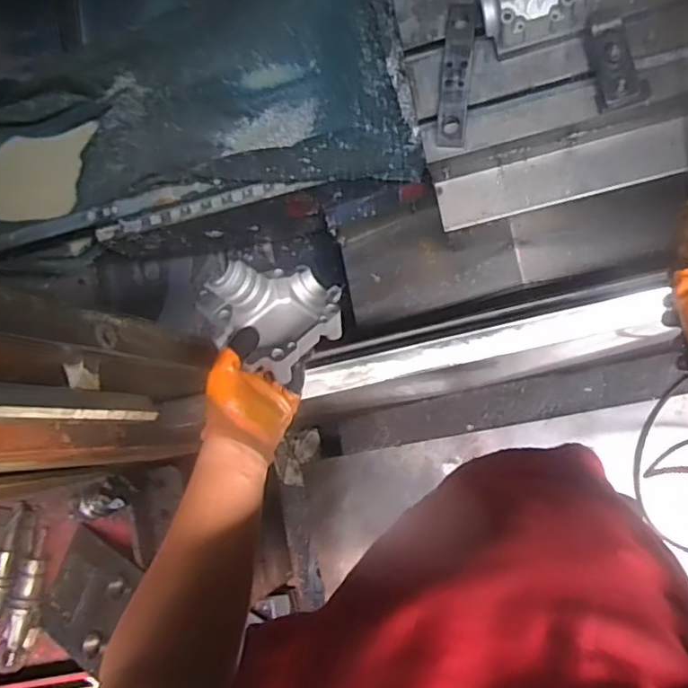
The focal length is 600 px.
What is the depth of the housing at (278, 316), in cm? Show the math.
Edge pixels: (198, 309), (340, 309)
Actual size ≈ 16.0 cm
Apparent size = 340 - 198 = 142 px
Distance = focal length · actual size / apparent size = 600 · 16.0 / 142 = 67.6 cm
